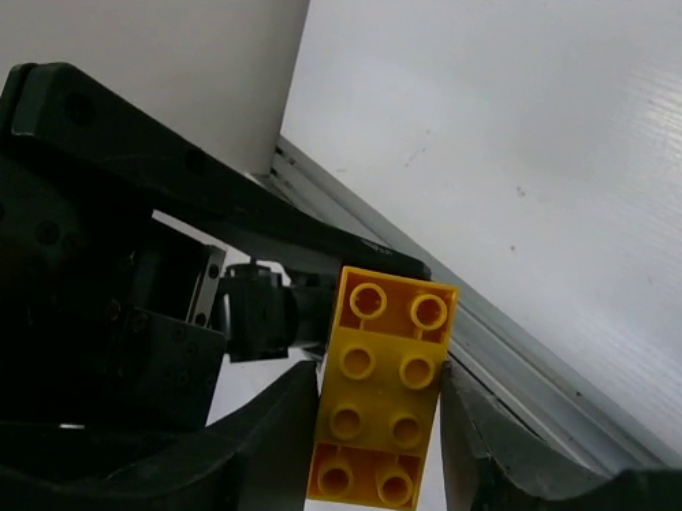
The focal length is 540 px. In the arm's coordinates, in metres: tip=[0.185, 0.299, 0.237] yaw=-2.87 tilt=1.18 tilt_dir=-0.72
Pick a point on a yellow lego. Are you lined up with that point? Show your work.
Yellow lego: pixel (391, 327)
Going straight down, the gripper lands at: (377, 375)
Offset right in the picture ≈ 0.002 m
Offset up in the picture ≈ 0.013 m
Picture right, in the arm's axes = (cos(yaw), sin(yaw)) = (cos(-2.87), sin(-2.87)) = (-0.963, -0.268)
Picture up, in the arm's axes = (-sin(yaw), cos(yaw)) = (0.268, -0.963)
Move = offset right × picture right + offset up × picture up = 0.002 × (-0.963, -0.268) + 0.013 × (0.268, -0.963) = (0.002, -0.013) m
Target = tip + move = (0.185, 0.299) + (0.002, -0.013) = (0.187, 0.286) m
Length of the move = √(0.002² + (-0.013)²) = 0.013 m
Lined up (within 0.02 m)? 0.013 < 0.02, so yes
